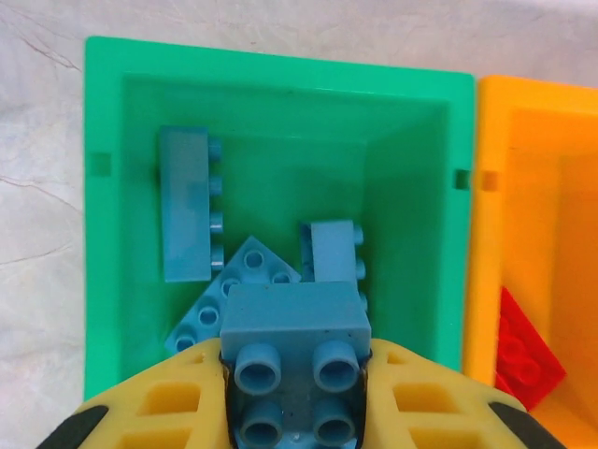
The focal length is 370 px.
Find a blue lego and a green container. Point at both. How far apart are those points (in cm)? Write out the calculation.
Blue lego: at (188, 152), depth ≈ 14.9 cm
Green container: at (366, 144), depth ≈ 18.7 cm
Gap across the image ≈ 8.1 cm
Depth gap = 18.7 − 14.9 = 3.8 cm
Total distance = √(gap across the image² + depth gap²) = √(8.1² + 3.8²) = 8.9 cm
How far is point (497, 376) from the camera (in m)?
0.191
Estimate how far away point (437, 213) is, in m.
0.125
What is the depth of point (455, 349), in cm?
12.4
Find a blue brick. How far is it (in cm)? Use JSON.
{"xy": [329, 242], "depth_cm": 16.0}
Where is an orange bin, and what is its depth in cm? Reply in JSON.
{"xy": [534, 219], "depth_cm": 21.0}
